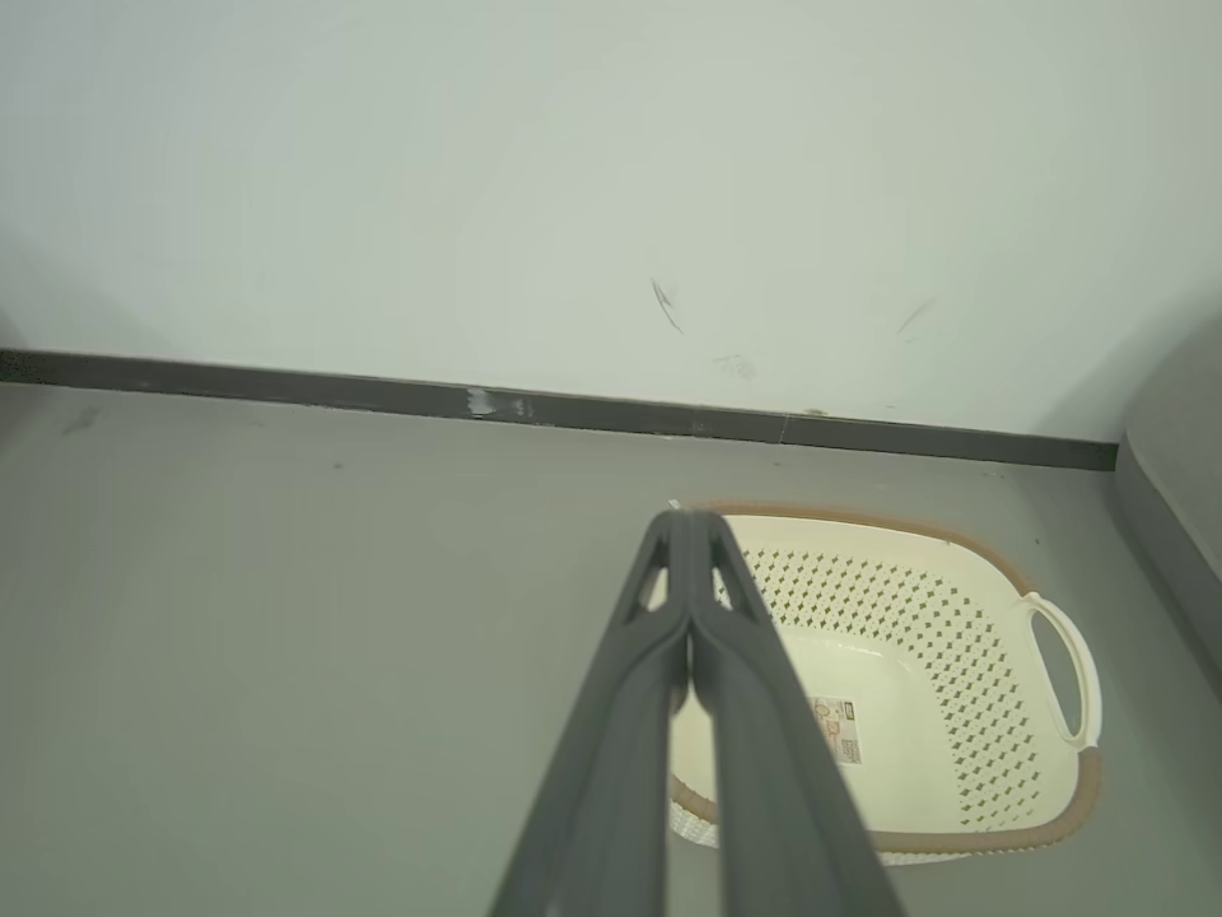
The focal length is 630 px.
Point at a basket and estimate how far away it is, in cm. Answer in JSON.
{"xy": [904, 610], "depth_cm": 55.1}
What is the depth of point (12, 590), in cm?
52.5
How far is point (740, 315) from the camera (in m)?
0.658
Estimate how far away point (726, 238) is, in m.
0.596
